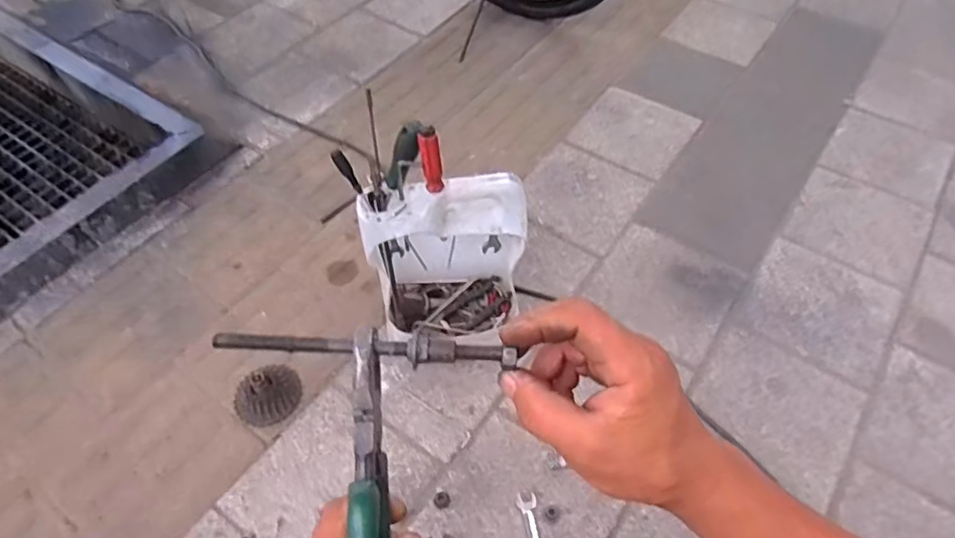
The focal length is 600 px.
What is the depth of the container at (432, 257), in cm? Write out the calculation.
Edges: (359, 234), (528, 236)
Physical size ~ 26.6 cm
Size in the image = sqrt((528 - 359)**2 + (236 - 234)**2) = 169 px
Depth = focal length * physical size / size in the image = 600 * 26.6 / 169 = 94.4 cm
